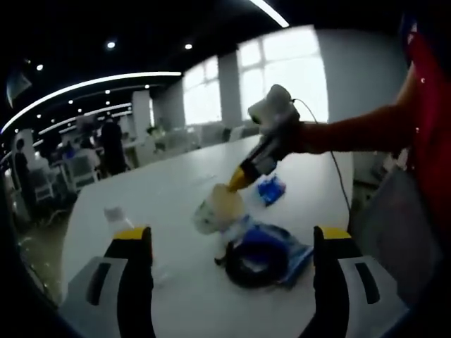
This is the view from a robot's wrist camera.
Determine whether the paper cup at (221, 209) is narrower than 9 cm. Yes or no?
Yes
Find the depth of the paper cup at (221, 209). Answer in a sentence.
The distance between the camera and the paper cup at (221, 209) comes out to 22.9 cm.
